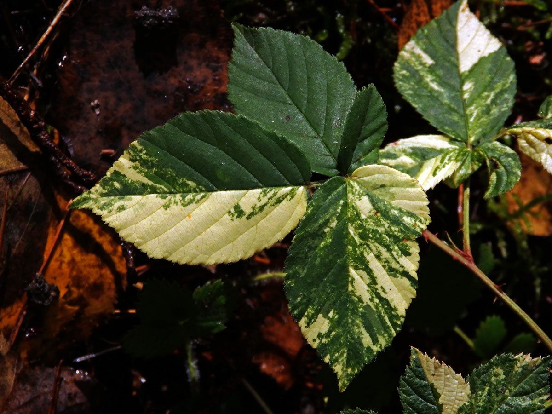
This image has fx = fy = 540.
The distance of the wet dead leaf near column 78, row 283 from the white variegated leaf near column 202, row 189 is about 54 mm.
Of the wet dead leaf near column 78, row 283 and the white variegated leaf near column 202, row 189, the one in front from the camera's view is the white variegated leaf.
The difference in camera distance, the spot at column 448, row 201 minus the spot at column 106, row 293, is 36 mm.
